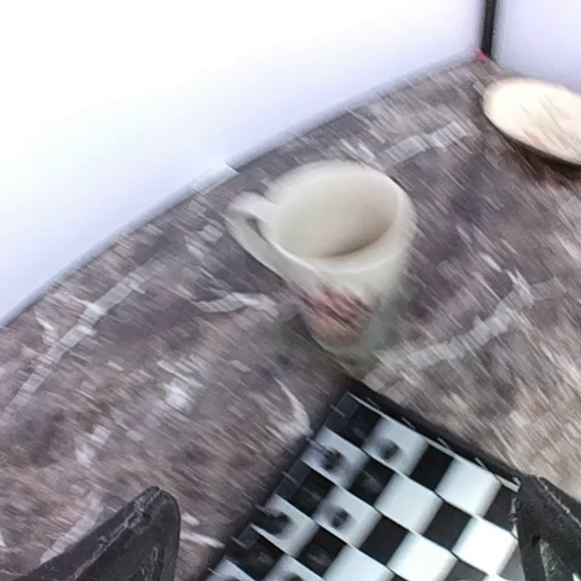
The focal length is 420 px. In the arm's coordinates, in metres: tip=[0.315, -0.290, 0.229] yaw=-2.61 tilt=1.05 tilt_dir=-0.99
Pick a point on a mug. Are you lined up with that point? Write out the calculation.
Mug: pixel (333, 233)
Going straight down, the gripper lands at: (370, 540)
Offset right in the picture ≈ -0.017 m
Offset up in the picture ≈ 0.211 m
Picture right, in the arm's axes = (cos(yaw), sin(yaw)) = (cos(-2.61), sin(-2.61)) = (-0.862, -0.507)
Picture up, in the arm's axes = (-sin(yaw), cos(yaw)) = (0.507, -0.862)
Move = offset right × picture right + offset up × picture up = -0.017 × (-0.862, -0.507) + 0.211 × (0.507, -0.862) = (0.122, -0.173) m
Target = tip + move = (0.315, -0.290) + (0.122, -0.173) = (0.437, -0.463) m
Length of the move = √(0.122² + (-0.173)²) = 0.212 m
Lined up (within 0.02 m)? 0.212 ≥ 0.02, so no
